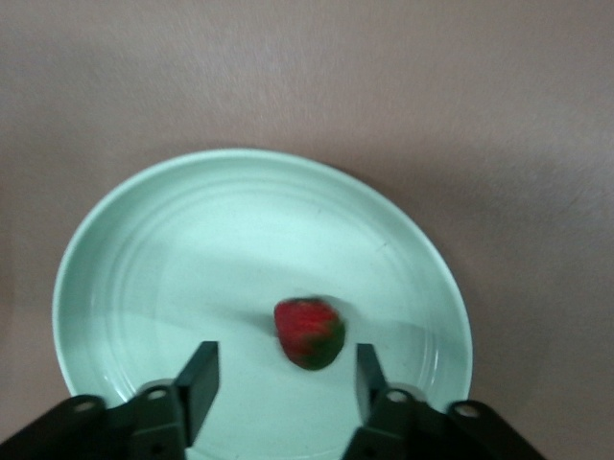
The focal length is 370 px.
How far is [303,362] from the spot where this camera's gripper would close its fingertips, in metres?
0.016

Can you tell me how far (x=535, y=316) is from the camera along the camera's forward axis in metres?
0.178

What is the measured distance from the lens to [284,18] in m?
0.155

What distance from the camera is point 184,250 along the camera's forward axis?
0.182 m

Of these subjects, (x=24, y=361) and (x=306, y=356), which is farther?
(x=24, y=361)

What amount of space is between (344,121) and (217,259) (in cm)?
8.9

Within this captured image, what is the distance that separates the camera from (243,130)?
0.169m

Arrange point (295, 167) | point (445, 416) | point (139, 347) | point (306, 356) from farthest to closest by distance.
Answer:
point (139, 347) → point (306, 356) → point (295, 167) → point (445, 416)

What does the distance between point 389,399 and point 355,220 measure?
0.251 ft

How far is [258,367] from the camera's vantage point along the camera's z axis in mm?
196

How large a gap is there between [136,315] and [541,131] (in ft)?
0.690

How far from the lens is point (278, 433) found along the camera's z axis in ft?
0.669

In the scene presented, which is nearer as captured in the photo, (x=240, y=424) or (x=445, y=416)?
(x=445, y=416)

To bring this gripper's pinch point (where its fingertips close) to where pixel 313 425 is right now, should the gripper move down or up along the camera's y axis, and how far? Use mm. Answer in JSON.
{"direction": "down", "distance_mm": 41}

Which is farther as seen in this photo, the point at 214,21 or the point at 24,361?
the point at 24,361

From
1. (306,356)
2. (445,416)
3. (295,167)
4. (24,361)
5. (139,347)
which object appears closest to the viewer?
(445,416)

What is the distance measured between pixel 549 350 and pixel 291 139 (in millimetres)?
162

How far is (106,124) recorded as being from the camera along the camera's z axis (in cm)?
17.6

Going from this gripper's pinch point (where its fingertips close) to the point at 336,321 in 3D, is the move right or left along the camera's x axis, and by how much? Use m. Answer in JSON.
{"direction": "right", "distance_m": 0.023}

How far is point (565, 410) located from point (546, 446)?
0.94 inches

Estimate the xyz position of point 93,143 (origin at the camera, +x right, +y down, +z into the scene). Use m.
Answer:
(-0.105, -0.044, 0.179)

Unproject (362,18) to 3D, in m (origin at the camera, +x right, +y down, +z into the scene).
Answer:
(0.021, -0.089, 0.152)

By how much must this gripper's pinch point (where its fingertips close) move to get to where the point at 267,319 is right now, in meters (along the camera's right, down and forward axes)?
(-0.011, -0.019, 0.024)

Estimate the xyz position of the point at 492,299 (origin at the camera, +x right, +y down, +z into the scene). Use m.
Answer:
(0.088, 0.032, 0.178)

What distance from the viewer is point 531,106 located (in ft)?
0.505

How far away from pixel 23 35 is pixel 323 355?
0.202m

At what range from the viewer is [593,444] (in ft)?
0.634
